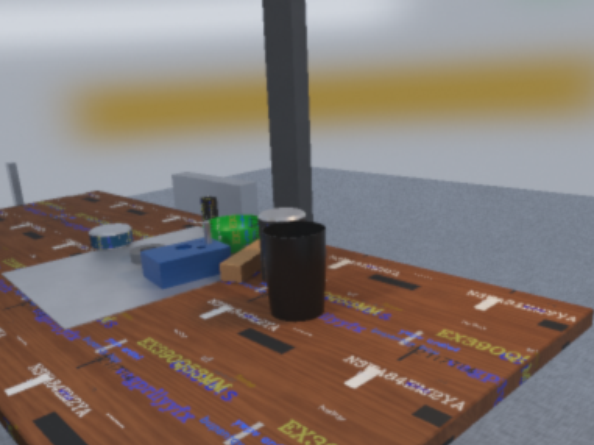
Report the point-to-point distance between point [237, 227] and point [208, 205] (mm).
130 mm.

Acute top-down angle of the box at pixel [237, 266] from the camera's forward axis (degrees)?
23 degrees.

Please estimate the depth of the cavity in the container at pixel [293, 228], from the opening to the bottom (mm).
115 mm.

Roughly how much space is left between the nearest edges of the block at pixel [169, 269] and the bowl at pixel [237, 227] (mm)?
19 mm.

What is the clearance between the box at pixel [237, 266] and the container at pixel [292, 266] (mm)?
101 mm.

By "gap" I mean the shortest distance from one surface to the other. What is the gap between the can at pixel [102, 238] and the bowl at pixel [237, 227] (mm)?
166 mm.

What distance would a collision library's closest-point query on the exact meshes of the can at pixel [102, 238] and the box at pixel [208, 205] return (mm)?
163 mm.

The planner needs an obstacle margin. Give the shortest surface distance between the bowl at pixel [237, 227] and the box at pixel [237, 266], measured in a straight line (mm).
10 mm.

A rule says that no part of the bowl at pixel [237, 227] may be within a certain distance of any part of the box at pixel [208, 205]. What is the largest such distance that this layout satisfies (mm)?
111 mm.

